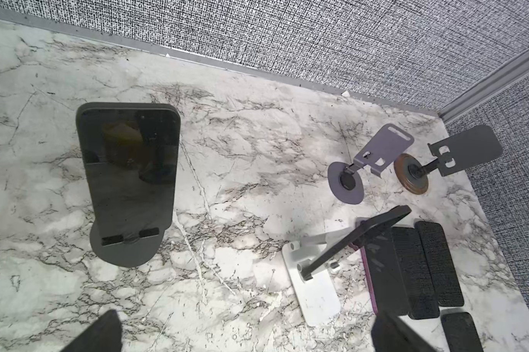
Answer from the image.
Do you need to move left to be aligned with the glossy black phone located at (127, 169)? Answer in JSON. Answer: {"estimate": true}
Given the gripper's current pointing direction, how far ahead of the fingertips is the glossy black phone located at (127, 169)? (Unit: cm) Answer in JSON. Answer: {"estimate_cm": 13.5}
